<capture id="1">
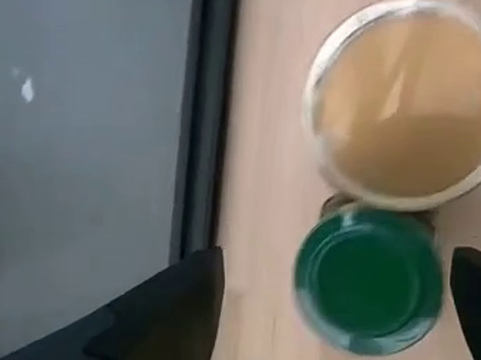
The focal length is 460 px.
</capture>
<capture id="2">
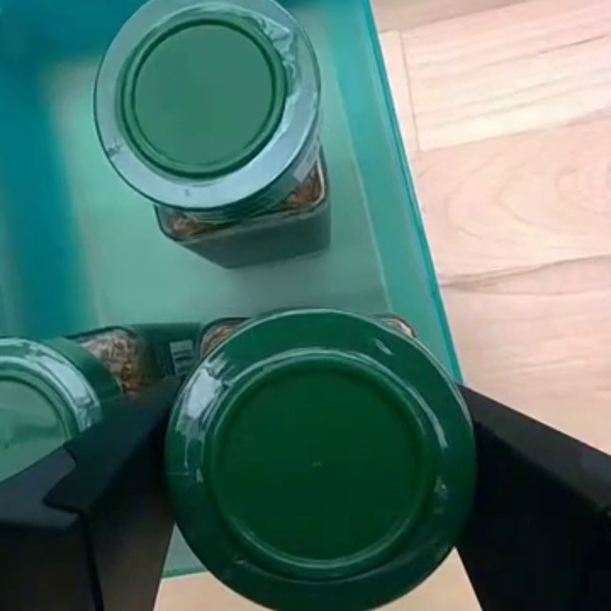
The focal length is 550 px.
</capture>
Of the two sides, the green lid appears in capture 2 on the left.
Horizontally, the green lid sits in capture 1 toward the right.
